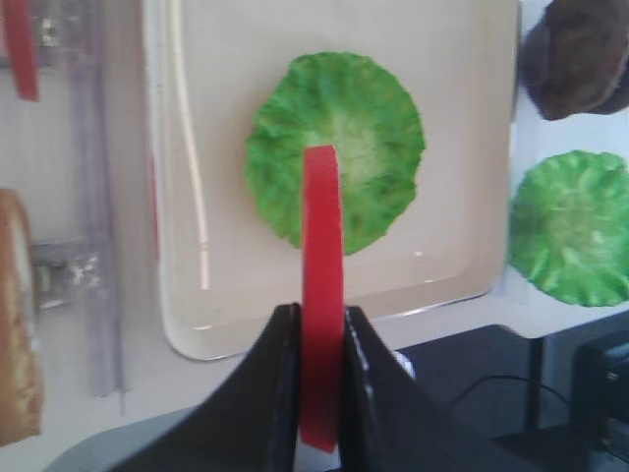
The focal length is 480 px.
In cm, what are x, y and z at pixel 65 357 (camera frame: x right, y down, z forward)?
(-12.8, 7.2, 24.8)

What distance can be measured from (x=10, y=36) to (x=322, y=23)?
0.593ft

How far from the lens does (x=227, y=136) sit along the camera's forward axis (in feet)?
0.906

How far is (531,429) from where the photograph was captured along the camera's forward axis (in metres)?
0.481

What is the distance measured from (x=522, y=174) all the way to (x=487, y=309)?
0.114 meters

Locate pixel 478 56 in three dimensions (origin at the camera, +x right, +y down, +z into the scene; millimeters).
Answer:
(120, -118, 359)

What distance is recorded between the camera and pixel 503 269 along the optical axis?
0.368m

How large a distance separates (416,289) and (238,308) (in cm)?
13.6

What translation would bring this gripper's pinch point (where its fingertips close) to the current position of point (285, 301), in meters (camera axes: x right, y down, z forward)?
(-0.020, 0.027, 0.184)

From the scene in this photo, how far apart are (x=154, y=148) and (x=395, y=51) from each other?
0.563 feet

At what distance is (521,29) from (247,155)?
230 millimetres

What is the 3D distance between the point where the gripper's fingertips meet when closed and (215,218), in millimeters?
170

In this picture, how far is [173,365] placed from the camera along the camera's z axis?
0.275 metres

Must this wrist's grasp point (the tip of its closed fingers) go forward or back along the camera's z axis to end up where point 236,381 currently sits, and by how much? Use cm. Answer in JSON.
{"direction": "back", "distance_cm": 3.8}

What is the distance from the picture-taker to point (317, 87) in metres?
0.275

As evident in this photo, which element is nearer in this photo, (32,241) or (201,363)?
(32,241)

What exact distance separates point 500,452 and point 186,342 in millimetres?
238

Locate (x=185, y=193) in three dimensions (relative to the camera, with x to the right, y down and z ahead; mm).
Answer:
(-73, -12, 268)

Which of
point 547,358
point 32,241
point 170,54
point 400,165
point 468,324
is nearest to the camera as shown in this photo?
point 32,241

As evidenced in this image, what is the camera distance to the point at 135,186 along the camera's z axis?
10.03 inches

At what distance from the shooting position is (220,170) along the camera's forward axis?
27.7cm

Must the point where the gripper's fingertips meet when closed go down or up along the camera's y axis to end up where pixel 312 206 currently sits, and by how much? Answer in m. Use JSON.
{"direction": "up", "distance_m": 0.030}

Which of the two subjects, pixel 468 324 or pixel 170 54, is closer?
pixel 170 54

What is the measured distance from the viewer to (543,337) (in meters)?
0.459

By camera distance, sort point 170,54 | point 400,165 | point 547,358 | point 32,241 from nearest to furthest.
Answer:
1. point 32,241
2. point 170,54
3. point 400,165
4. point 547,358

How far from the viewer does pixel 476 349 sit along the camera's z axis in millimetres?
416
